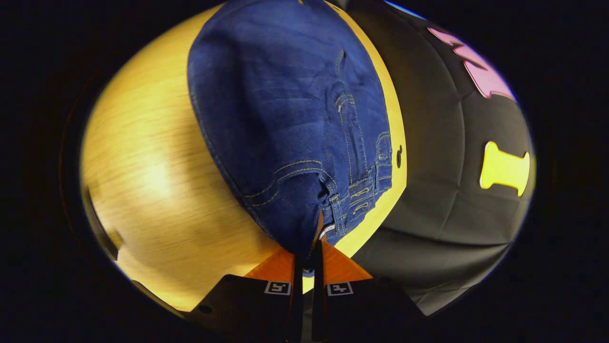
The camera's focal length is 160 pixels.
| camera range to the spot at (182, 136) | 0.071m |
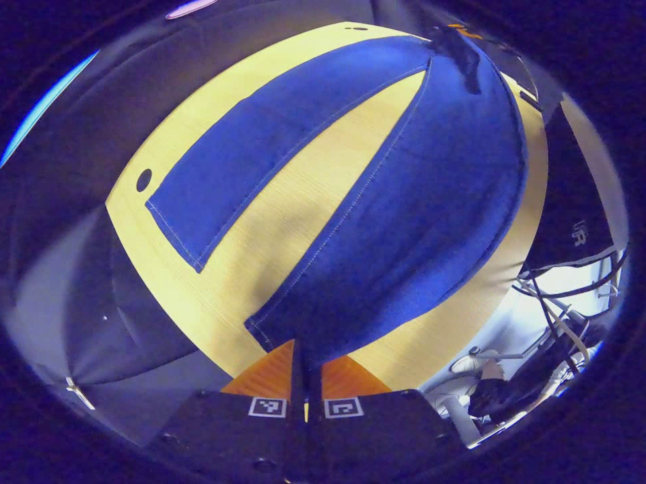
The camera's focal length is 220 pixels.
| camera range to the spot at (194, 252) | 0.246m |
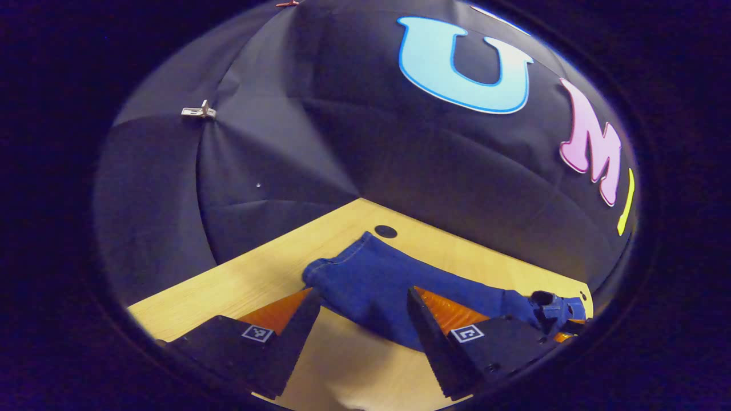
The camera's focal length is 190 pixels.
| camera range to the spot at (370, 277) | 0.245m |
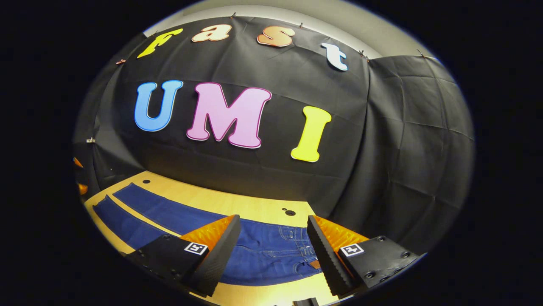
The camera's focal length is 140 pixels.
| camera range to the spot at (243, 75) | 0.476m |
